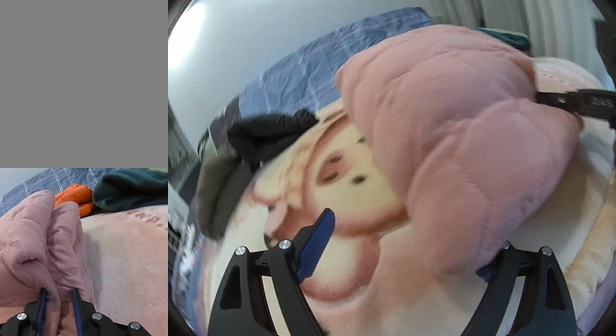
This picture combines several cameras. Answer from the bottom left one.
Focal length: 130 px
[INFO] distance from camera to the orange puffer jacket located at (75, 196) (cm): 37.6
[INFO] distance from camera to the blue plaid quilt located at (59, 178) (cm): 98.3
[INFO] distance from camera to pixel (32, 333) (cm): 5.9
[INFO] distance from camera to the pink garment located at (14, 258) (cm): 8.9
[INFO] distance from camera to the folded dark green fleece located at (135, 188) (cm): 27.3
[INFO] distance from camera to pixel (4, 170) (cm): 97.9
